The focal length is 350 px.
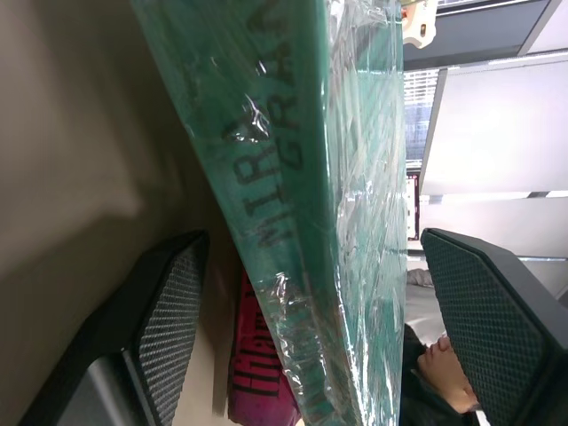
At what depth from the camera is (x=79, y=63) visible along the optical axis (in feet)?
0.221

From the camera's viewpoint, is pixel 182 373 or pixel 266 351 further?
pixel 266 351

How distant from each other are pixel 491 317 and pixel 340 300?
30 mm

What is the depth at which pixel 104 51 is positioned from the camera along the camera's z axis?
0.072 metres

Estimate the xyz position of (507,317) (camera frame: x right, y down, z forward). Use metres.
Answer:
(0.042, 0.019, 0.065)

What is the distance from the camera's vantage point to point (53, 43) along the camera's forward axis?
0.063m

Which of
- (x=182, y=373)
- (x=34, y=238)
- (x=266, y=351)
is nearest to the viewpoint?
(x=34, y=238)

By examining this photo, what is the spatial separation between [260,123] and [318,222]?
0.022m

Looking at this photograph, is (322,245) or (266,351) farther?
(266,351)

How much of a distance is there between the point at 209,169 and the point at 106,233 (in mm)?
26

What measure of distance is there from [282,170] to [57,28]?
1.92 inches

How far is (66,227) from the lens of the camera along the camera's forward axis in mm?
64

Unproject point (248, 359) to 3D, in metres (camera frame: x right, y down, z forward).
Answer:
(-0.011, 0.048, 0.114)

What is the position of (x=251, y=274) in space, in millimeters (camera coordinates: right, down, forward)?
(-7, 14, 79)

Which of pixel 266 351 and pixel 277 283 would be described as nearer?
pixel 277 283

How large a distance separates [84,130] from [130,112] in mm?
14

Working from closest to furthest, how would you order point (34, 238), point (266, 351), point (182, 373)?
point (34, 238), point (182, 373), point (266, 351)

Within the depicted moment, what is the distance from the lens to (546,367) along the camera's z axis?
0.189 ft

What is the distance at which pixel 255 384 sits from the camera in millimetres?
113

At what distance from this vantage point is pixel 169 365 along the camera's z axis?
0.072 metres

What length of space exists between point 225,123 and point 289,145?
1.2cm

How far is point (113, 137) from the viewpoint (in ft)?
0.246

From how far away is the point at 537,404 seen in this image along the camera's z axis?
0.059 meters
